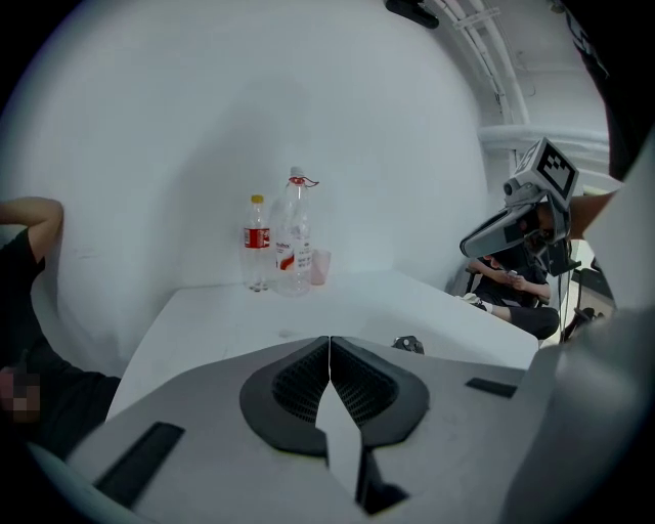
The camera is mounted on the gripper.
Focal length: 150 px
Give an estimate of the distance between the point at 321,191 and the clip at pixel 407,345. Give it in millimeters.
436 millimeters
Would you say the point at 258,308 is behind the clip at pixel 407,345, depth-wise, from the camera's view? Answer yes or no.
yes
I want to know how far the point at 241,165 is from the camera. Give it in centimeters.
32.5 centimeters
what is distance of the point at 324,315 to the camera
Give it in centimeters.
32.6 centimeters
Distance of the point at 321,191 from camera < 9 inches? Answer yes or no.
no
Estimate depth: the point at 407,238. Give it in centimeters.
68.9 centimeters
